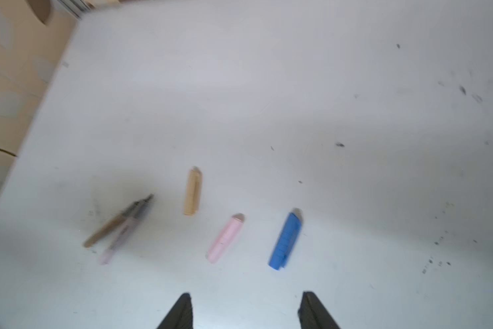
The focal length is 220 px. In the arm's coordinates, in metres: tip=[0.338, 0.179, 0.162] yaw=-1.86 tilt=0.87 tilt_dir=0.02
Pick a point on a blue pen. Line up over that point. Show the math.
Blue pen: at (292, 225)
Spot straight below the gripper: (294, 280)
Gap right in the image ≈ 0.003 m
Gap up in the image ≈ 0.052 m
Image right, in the arm's axes = (cos(yaw), sin(yaw)) = (cos(-1.86), sin(-1.86)) = (-0.285, -0.958)
Image up, in the arm's axes = (-sin(yaw), cos(yaw)) = (0.958, -0.285)
Move = gap right * image right + gap up * image up = 0.003 * (-0.285, -0.958) + 0.052 * (0.958, -0.285) = (0.049, -0.018) m
Target = tip + move = (0.338, 0.179) + (0.049, -0.018) = (0.387, 0.161) m
Length of the move = sqrt(0.049^2 + (-0.018)^2) = 0.052 m
Lined up before the move (within 0.02 m)? 0.052 >= 0.02, so no
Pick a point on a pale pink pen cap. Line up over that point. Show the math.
Pale pink pen cap: at (231, 230)
Spot straight below the gripper: (294, 280)
Gap right in the image ≈ -0.069 m
Gap up in the image ≈ 0.050 m
Image right, in the arm's axes = (cos(yaw), sin(yaw)) = (cos(-1.86), sin(-1.86)) = (-0.285, -0.958)
Image up, in the arm's axes = (-sin(yaw), cos(yaw)) = (0.958, -0.285)
Move = gap right * image right + gap up * image up = -0.069 * (-0.285, -0.958) + 0.050 * (0.958, -0.285) = (0.068, 0.052) m
Target = tip + move = (0.338, 0.179) + (0.068, 0.052) = (0.406, 0.231) m
Length of the move = sqrt(0.068^2 + 0.052^2) = 0.086 m
Lined up before the move (within 0.02 m)? 0.086 >= 0.02, so no
